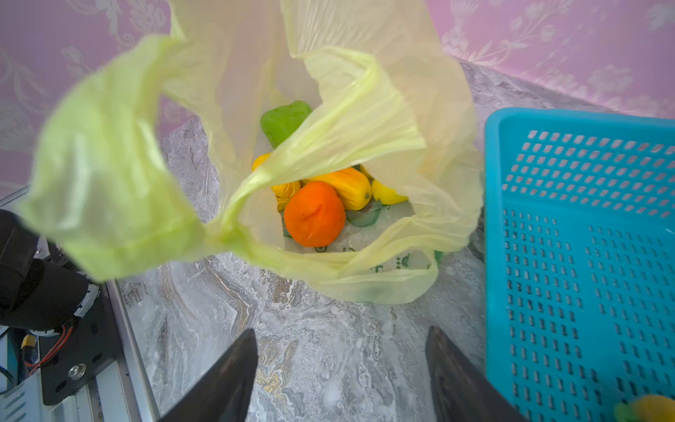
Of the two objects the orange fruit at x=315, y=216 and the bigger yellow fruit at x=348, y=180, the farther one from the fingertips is the bigger yellow fruit.
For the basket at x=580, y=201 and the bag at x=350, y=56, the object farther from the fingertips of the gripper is the basket.
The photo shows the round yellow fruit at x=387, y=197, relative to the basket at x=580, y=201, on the left.
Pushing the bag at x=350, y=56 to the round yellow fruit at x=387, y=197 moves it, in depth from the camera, farther
